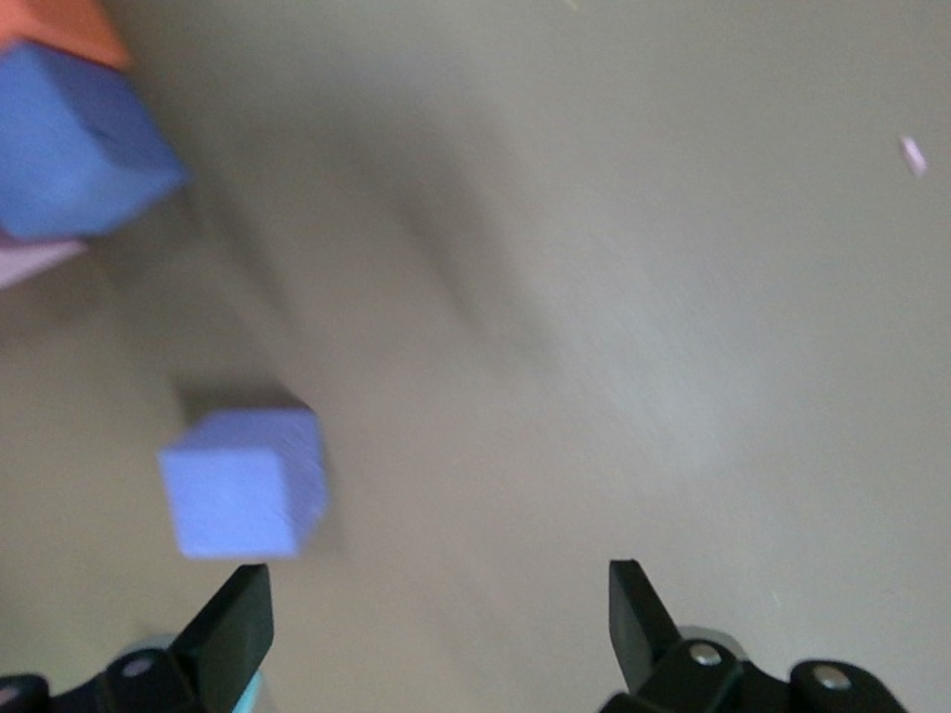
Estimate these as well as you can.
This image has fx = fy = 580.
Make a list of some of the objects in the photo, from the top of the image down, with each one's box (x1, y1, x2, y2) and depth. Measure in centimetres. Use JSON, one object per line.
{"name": "cyan block", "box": [0, 42, 187, 241], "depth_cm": 24.3}
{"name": "small pink piece", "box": [899, 135, 927, 178], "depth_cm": 28.3}
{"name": "pink block", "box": [0, 232, 86, 290], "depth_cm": 29.2}
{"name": "cyan block", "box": [159, 408, 328, 559], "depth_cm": 28.1}

